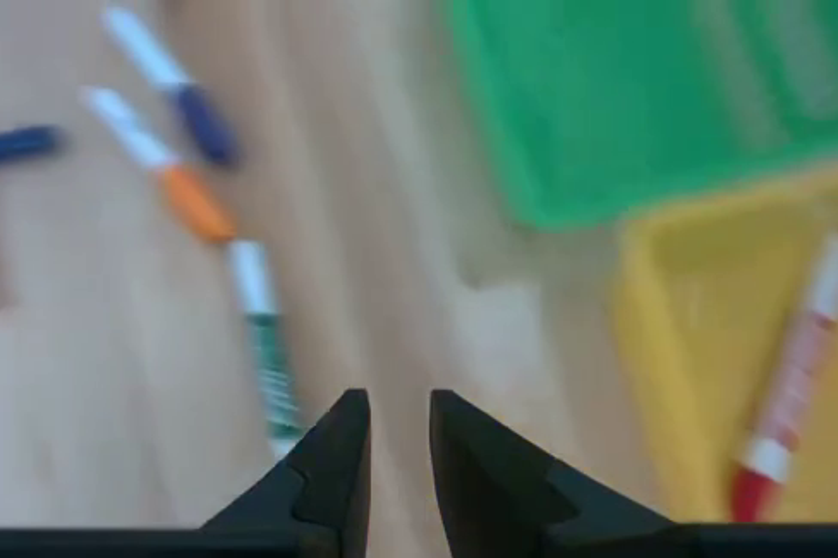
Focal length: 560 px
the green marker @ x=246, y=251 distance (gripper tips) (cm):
13
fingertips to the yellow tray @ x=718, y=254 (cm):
16
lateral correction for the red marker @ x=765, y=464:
right
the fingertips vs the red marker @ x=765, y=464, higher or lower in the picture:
higher
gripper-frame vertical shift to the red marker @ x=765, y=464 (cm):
6 down
